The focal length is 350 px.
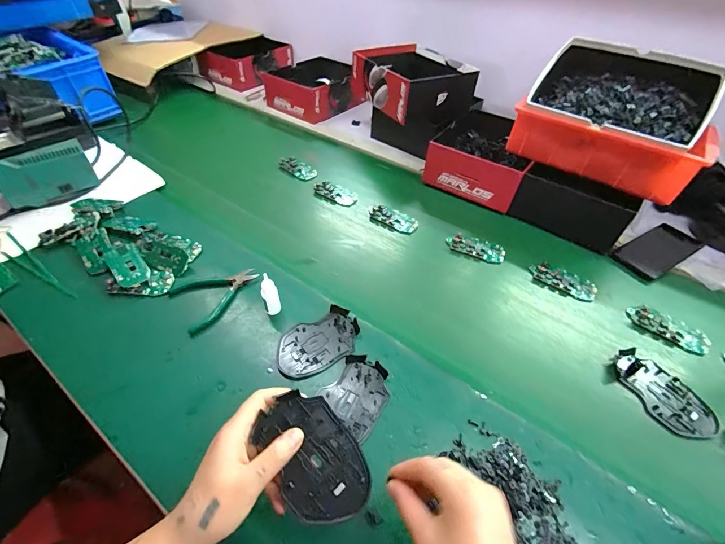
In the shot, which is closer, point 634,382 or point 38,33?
point 634,382

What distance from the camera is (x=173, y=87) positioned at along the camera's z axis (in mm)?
1015

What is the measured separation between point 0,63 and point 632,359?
1366mm

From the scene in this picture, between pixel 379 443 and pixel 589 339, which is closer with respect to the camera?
pixel 379 443

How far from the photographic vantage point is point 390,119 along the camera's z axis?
78.9cm

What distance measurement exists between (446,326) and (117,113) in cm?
97.1

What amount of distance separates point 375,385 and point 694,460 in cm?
36.3

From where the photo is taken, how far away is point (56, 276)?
21.05 inches

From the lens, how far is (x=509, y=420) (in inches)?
16.33

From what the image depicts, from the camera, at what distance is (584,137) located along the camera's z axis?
1.902 feet

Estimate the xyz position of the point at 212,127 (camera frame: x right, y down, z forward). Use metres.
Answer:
(-0.406, -0.391, 0.912)

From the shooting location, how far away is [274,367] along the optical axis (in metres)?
0.442

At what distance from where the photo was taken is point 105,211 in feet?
2.034

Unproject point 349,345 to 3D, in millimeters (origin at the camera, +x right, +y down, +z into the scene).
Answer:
(-18, 98, 467)

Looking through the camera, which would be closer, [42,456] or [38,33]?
[42,456]

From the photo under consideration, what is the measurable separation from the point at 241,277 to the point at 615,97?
2.264 ft

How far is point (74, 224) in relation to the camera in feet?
1.938

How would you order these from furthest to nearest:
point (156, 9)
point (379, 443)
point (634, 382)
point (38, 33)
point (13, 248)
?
point (156, 9)
point (38, 33)
point (13, 248)
point (634, 382)
point (379, 443)

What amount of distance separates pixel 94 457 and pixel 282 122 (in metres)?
0.866

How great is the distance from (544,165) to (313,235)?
44.1 cm

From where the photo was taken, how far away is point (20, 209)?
0.624 meters

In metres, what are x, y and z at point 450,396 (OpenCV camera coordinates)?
(0.108, 0.153, 0.432)

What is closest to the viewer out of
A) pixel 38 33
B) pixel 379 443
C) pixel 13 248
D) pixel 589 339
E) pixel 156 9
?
pixel 379 443
